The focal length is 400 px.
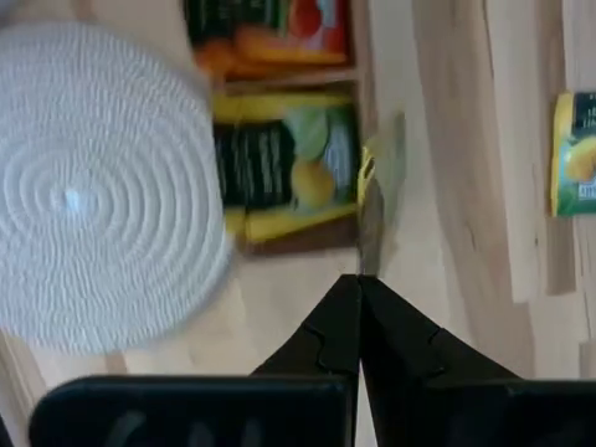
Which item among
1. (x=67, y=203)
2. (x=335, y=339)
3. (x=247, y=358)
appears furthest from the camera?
(x=247, y=358)

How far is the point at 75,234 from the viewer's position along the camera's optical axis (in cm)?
25.5

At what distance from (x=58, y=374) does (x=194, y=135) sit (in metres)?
0.19

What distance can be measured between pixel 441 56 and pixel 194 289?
0.21 m

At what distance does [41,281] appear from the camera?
0.863 ft

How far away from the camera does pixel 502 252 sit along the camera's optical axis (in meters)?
0.25

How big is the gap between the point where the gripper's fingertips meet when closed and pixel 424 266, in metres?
0.16

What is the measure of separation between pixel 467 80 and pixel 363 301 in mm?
199

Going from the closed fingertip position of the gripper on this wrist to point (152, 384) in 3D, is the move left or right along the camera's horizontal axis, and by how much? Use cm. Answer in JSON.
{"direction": "left", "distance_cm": 3.1}

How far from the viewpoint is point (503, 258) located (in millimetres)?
255

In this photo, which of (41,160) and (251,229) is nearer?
(251,229)

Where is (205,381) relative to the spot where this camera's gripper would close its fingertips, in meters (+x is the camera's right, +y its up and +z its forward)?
(-0.027, 0.006, -0.073)

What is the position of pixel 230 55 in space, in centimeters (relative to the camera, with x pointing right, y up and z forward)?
(-2.8, 7.1, 17.2)

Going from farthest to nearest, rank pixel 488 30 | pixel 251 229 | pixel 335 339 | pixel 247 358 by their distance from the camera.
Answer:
pixel 247 358 → pixel 488 30 → pixel 251 229 → pixel 335 339

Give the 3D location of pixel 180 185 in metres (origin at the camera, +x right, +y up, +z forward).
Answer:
(-0.070, 0.023, 0.247)

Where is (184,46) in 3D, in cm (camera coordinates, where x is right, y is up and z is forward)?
(-6.5, 10.2, 23.6)

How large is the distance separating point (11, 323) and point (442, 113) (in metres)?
0.30

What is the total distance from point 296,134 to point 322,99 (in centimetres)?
2.2

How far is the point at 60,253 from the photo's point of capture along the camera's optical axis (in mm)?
258

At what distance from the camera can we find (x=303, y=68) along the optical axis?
0.19 m

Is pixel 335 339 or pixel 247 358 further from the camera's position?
pixel 247 358

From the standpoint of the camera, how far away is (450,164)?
0.24 m

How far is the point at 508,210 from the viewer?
0.813 feet

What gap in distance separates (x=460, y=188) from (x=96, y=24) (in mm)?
233

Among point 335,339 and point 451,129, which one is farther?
point 451,129

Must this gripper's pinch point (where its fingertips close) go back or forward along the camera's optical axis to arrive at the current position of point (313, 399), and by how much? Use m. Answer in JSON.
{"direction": "back", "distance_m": 0.074}

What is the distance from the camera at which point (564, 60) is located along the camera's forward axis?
0.23m
